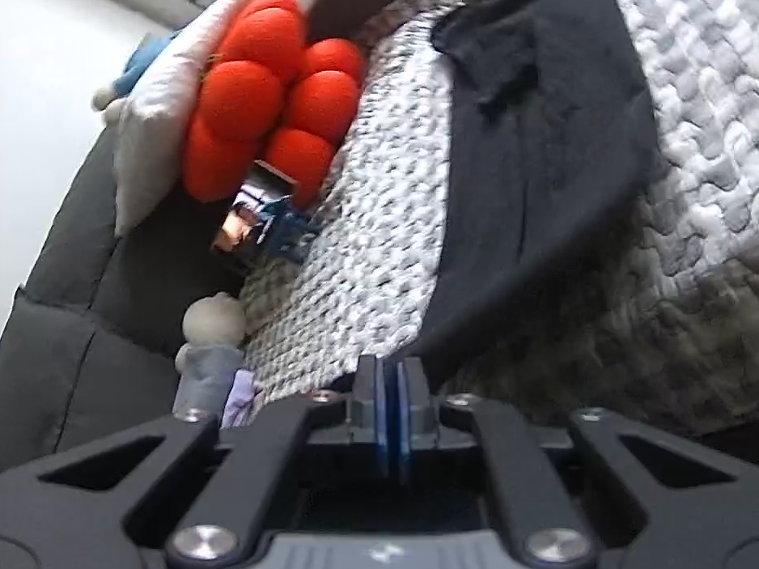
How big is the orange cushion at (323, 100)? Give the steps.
True size: about 10.6 cm
Endpoints: (312, 133), (334, 70)
Apparent size = sqrt((334 - 312)^2 + (133 - 70)^2) = 67 px
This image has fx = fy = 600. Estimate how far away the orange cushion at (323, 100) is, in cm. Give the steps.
Depth = focal length * true size / apparent size = 600 * 10.6 / 67 = 94.9 cm
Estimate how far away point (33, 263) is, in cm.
119.2
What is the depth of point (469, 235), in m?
0.49
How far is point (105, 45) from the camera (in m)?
1.52
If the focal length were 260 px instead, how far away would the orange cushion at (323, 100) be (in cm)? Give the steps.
Depth = focal length * true size / apparent size = 260 * 10.6 / 67 = 41.1 cm
